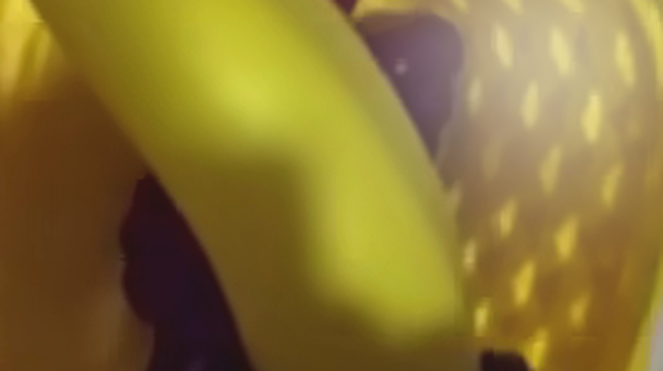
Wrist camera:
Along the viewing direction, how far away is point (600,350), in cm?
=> 21.1 centimeters.
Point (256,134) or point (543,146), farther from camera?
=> Point (543,146).
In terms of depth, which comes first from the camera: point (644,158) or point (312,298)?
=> Point (312,298).
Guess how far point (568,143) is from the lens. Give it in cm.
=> 22.9 centimeters.
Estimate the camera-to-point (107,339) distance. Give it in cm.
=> 26.2 centimeters.
